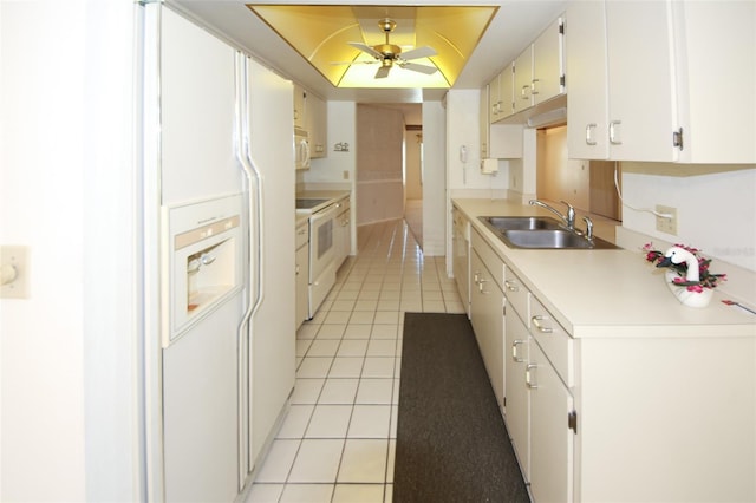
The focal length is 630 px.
### What's the depth of the spot at pixel [734, 381] in this frame?
Looks like 151 cm.

### Does the pink floral arrangement or the spot at pixel [67, 102] sit farther from the camera?
The pink floral arrangement is further away.

### Give an estimate of the distance between the pink floral arrangement seen at [683, 268] and the spot at pixel [669, 343].
Straight line: 27 cm.

### From the camera's point of view, is the spot at pixel [76, 43] more than 280 cm away? Answer yes or no.
no

